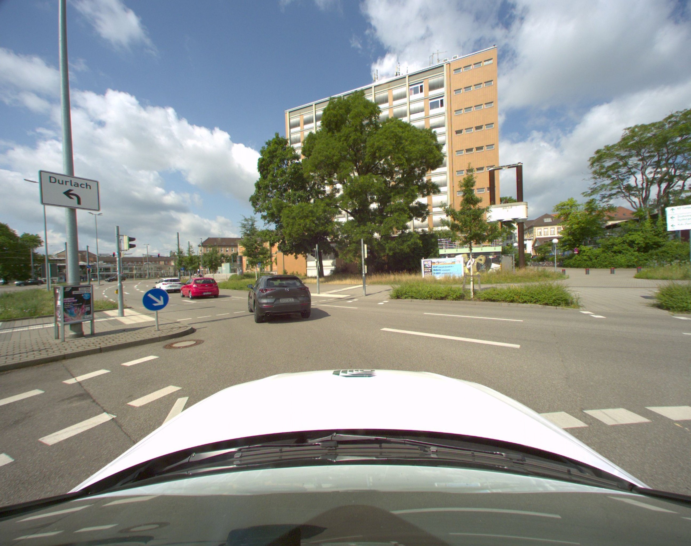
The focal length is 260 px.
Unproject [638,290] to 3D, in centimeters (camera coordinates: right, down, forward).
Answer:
(1322, 88, 1185)

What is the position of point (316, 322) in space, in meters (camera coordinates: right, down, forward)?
(-1.04, 1.55, 7.98)

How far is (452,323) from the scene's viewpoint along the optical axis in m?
7.39

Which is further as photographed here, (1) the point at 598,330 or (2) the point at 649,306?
(2) the point at 649,306

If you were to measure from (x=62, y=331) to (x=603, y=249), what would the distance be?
4983cm

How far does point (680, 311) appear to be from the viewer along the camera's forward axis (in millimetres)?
8127

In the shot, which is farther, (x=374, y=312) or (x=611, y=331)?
(x=374, y=312)

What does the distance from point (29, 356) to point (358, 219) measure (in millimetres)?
22958

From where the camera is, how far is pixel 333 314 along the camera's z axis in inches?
374

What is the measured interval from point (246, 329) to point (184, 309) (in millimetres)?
6768

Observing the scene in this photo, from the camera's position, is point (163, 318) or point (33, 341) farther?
point (163, 318)

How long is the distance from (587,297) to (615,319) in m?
4.62

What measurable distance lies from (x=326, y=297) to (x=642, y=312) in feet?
44.7

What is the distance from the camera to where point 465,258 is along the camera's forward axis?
70.6 ft

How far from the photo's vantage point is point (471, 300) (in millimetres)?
11690

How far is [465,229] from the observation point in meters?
11.8

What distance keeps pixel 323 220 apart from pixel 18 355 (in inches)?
813

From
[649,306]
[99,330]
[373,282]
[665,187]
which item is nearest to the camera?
[99,330]

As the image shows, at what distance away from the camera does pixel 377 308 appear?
35.4 ft

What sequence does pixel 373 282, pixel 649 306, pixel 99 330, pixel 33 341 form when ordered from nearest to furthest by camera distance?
pixel 33 341, pixel 99 330, pixel 649 306, pixel 373 282

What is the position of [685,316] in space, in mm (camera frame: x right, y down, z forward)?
(9702, 1302, 7497)

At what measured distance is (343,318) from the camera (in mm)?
8613

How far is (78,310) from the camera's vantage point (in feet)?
38.3
